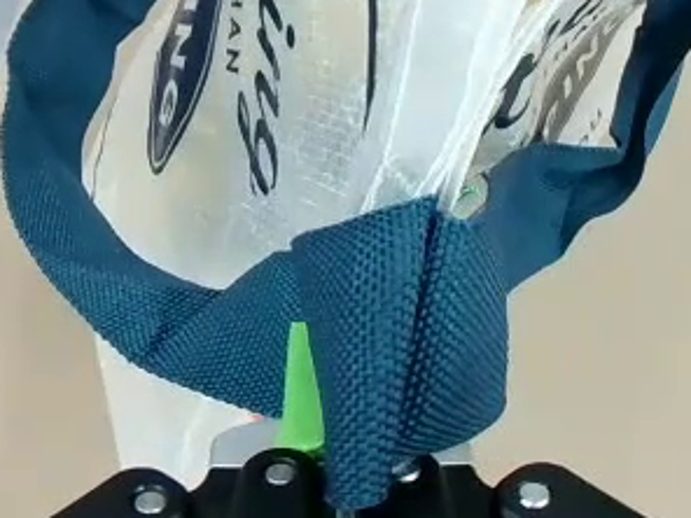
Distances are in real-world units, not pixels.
dist the spot at pixel (610, 460) to the spot at pixel (610, 271):
9.8 centimeters
deeper of the spot at pixel (477, 505) and the spot at pixel (610, 271):
the spot at pixel (610, 271)
estimated depth of the spot at pixel (638, 248):
39.3 centimeters
range to the spot at pixel (15, 306):
38.6 centimeters
estimated depth of the spot at pixel (610, 460):
40.7 centimeters
the spot at pixel (671, 393) distance from viewpoint:
40.4 centimeters
the spot at pixel (59, 320) distance to camera:
38.6 centimeters
